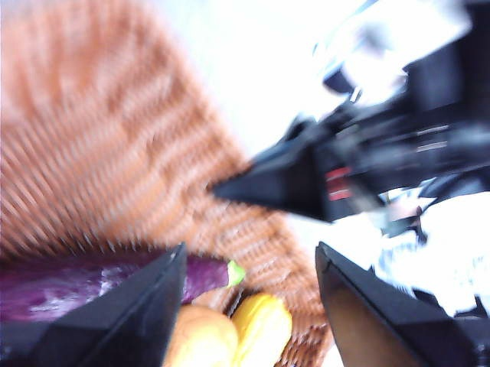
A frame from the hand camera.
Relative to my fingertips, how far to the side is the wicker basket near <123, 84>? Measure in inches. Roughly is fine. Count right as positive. -3
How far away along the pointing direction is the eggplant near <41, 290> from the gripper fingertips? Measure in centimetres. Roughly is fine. 3
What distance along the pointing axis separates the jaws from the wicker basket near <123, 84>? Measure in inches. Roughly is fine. 5
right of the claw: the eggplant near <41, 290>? no
